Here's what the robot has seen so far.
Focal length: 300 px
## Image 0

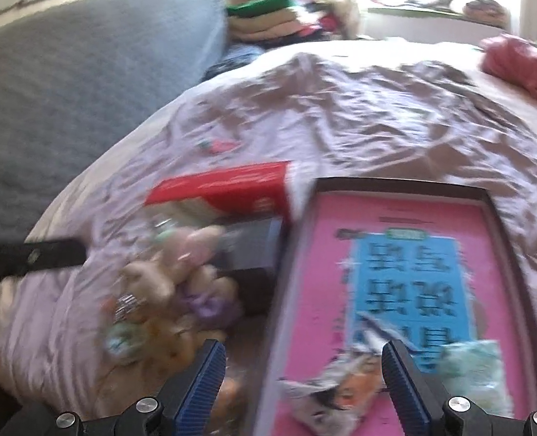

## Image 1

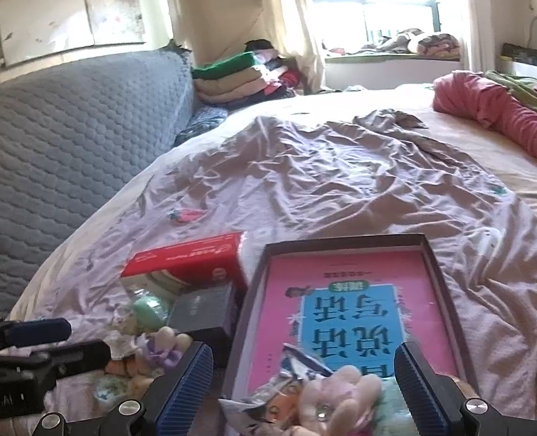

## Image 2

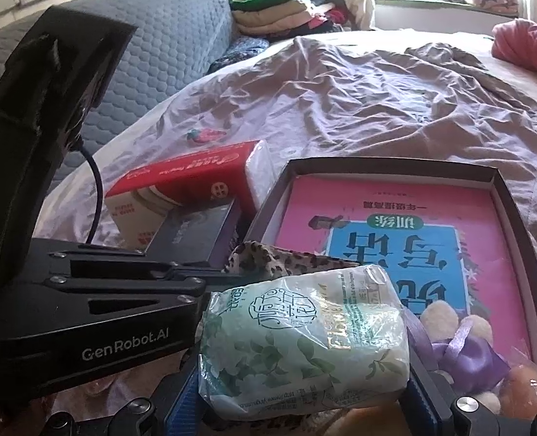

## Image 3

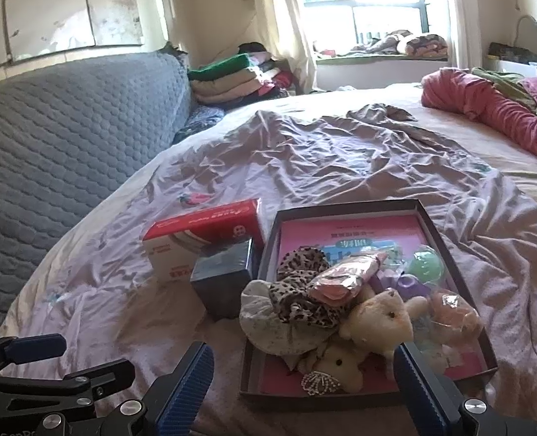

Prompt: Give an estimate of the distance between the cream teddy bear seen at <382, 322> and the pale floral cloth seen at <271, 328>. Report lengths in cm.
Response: approx. 10.5 centimeters

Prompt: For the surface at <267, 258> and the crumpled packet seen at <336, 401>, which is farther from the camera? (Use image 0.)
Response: the surface at <267, 258>

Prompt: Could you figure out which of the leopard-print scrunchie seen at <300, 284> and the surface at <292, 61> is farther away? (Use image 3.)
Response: the surface at <292, 61>

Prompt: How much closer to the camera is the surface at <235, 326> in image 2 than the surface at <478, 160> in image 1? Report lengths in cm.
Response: 51.9 centimeters

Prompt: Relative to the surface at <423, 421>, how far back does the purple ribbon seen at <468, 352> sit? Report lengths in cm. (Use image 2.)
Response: approx. 3.4 centimeters

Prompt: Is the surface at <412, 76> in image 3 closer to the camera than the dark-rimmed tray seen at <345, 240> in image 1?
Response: no

